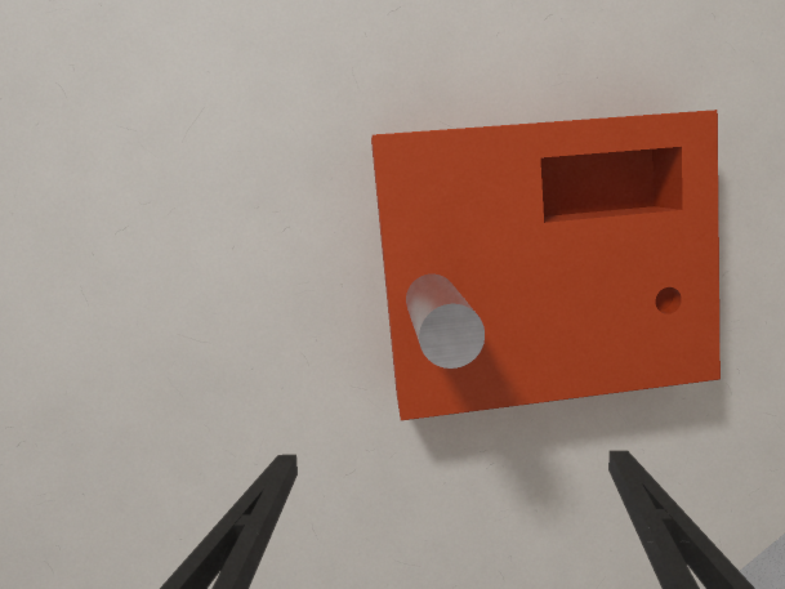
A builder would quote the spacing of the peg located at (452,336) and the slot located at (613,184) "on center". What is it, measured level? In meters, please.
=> 0.090
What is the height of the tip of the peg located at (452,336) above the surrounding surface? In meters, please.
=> 0.063
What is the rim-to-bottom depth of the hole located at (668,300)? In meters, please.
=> 0.008
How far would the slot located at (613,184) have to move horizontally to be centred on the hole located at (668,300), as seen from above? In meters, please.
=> 0.057
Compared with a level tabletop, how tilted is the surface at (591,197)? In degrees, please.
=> 0
